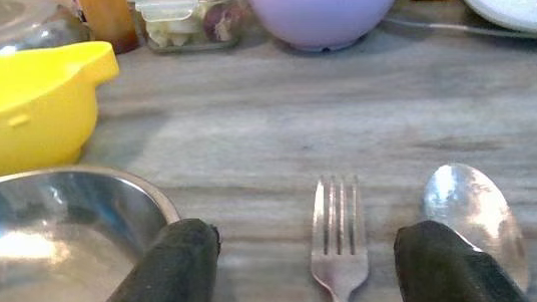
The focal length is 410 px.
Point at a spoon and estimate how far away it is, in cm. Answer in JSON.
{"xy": [473, 216], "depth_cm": 16.2}
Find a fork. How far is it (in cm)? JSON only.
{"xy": [341, 254], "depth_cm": 16.8}
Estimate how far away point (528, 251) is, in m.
0.161
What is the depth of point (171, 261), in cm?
7.6
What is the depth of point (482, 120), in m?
0.241
